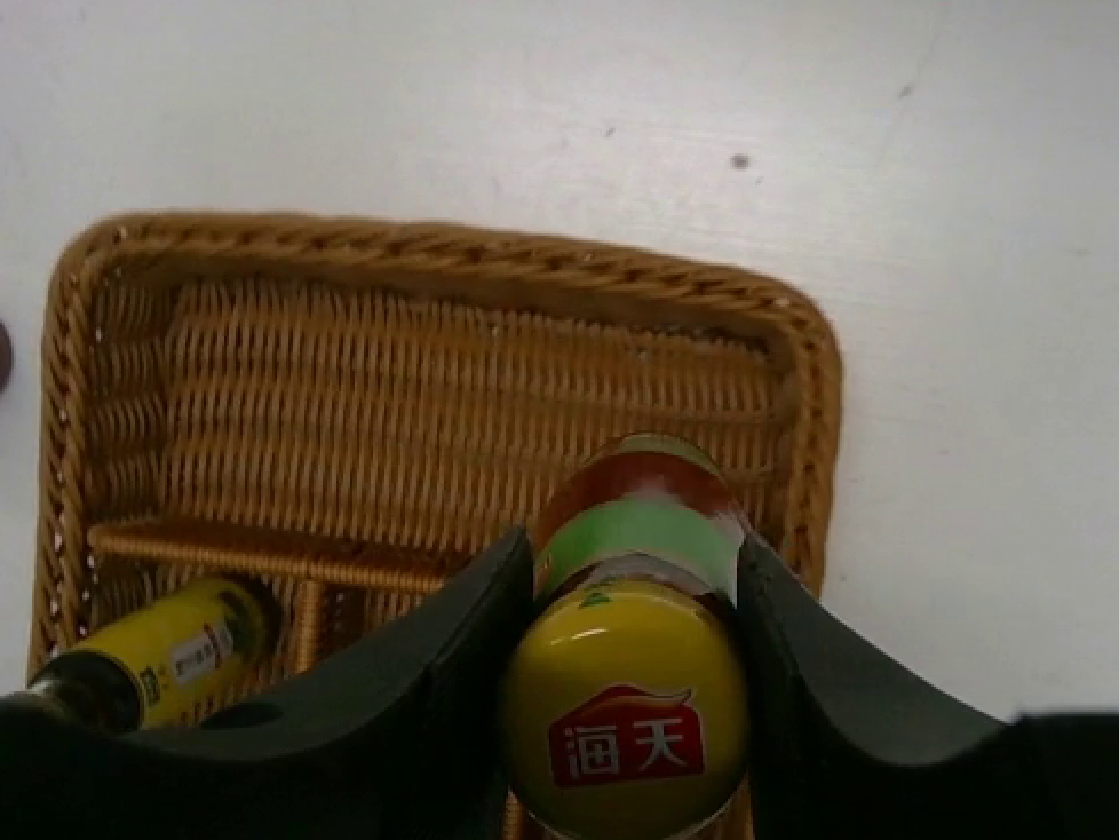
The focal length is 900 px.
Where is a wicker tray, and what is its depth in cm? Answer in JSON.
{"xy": [319, 408], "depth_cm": 38.2}
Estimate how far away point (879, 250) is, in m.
0.37
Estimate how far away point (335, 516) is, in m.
0.38
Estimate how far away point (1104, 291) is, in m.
0.37
